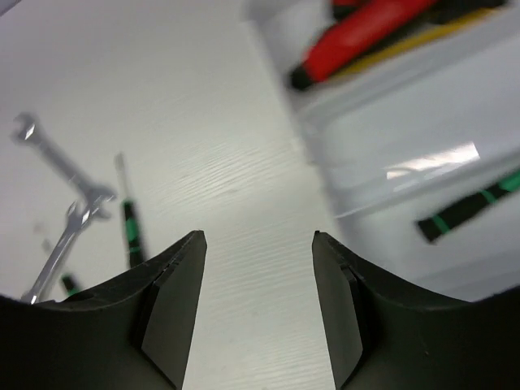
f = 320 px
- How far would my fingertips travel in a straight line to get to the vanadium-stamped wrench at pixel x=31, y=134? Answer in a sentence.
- Measured from the fingertips, the vanadium-stamped wrench at pixel x=31, y=134 is 35.3 cm away.
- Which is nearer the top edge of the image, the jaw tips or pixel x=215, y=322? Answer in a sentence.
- The jaw tips are closer to the top edge than pixel x=215, y=322.
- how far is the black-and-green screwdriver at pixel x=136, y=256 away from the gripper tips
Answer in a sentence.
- From the fingertips, the distance to the black-and-green screwdriver at pixel x=136, y=256 comes to 21.3 cm.
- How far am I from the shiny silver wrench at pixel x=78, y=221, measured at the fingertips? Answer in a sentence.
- The separation between the fingertips and the shiny silver wrench at pixel x=78, y=221 measures 27.8 cm.
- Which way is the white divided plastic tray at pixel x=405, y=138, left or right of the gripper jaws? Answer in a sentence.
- To center on the white divided plastic tray at pixel x=405, y=138, the arm must translate right.
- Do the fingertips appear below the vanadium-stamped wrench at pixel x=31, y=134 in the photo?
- Yes.
